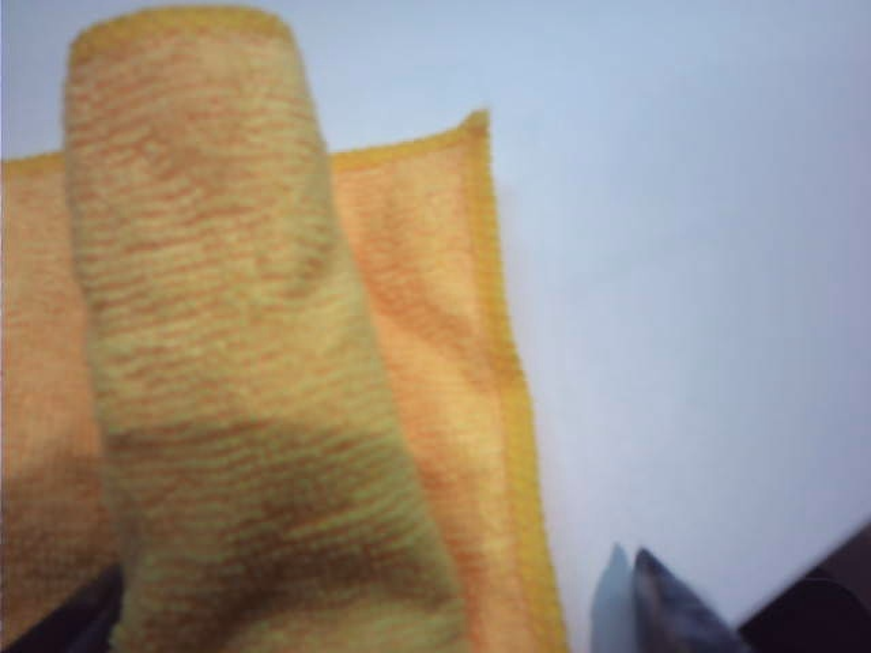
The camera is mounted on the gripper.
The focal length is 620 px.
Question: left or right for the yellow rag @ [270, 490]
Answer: Left

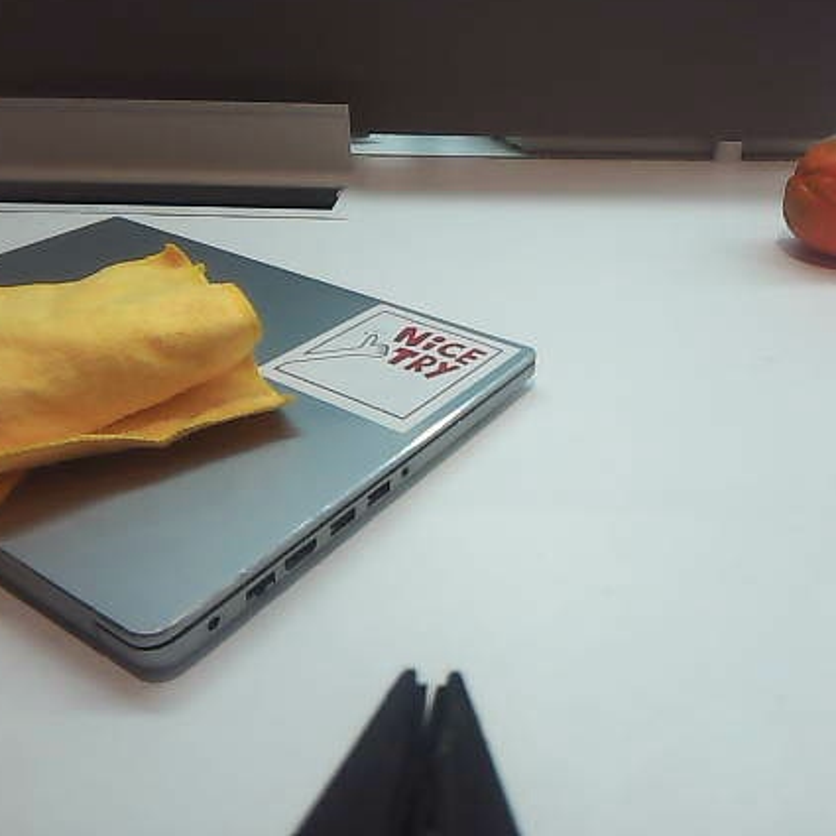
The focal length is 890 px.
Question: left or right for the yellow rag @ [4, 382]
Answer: Left

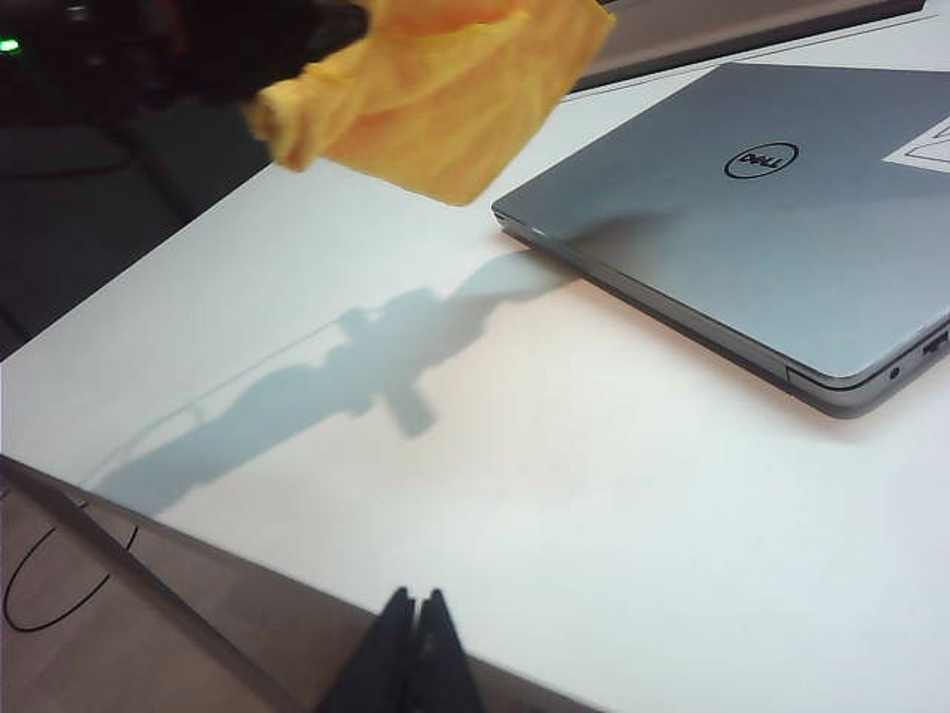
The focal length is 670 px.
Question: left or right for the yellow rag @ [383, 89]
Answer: Left

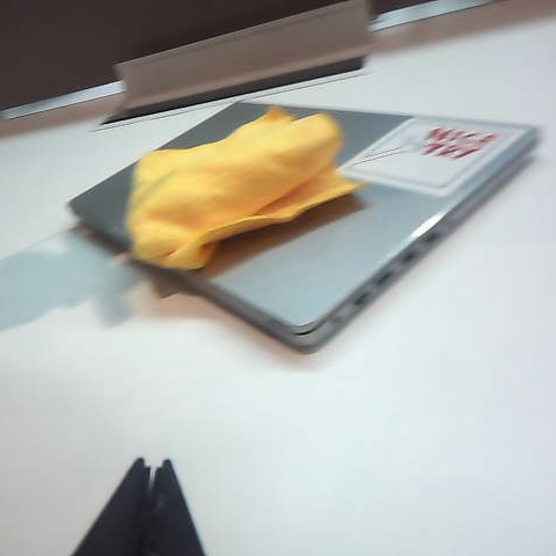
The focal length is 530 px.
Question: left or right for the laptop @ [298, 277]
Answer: Right

